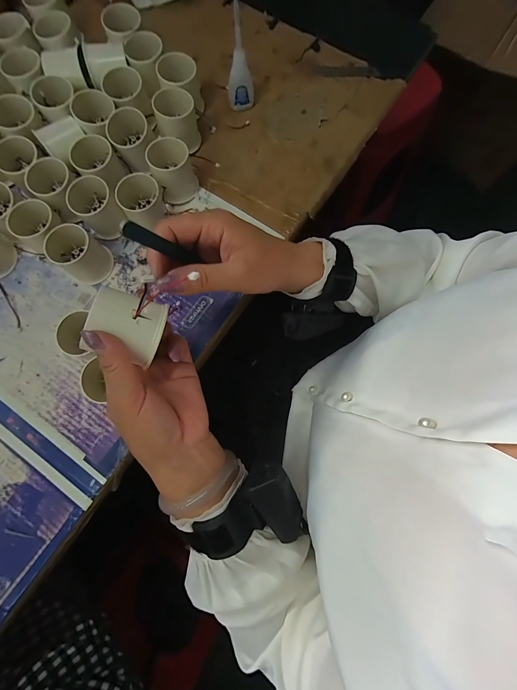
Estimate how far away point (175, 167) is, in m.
0.34
